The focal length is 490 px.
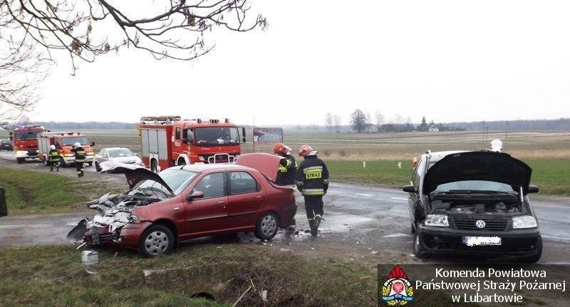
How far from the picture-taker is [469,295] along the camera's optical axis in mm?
5867

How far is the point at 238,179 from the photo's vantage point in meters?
9.05

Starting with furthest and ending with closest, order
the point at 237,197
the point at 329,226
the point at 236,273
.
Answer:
the point at 329,226 → the point at 237,197 → the point at 236,273

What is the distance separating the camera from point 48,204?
17.6m

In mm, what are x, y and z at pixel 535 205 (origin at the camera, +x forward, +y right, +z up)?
(13812, 7066, -1467)

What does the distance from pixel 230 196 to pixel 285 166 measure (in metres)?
3.18

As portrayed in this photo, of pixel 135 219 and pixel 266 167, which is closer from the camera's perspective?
pixel 135 219

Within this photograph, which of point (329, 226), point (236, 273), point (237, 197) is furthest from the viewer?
point (329, 226)

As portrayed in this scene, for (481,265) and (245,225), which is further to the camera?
(245,225)

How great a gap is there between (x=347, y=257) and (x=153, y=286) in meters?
2.99

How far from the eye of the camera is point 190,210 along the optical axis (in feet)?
26.8

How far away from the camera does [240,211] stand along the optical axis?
8.86 metres

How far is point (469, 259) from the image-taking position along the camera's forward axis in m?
7.78

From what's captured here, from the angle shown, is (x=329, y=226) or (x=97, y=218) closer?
(x=97, y=218)

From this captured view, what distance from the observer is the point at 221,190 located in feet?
28.8

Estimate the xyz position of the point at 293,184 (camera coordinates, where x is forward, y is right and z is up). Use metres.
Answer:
(12.41, 0.21, -0.78)

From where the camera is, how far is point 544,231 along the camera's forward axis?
9.92 meters

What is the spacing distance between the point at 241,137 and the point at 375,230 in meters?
10.6

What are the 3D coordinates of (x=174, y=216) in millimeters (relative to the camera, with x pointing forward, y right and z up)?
(7957, -1801, -1031)

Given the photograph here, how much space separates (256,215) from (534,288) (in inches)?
186

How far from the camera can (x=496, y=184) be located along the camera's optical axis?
806 cm

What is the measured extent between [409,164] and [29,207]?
21.2 meters

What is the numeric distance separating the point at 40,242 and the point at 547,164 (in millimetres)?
25946
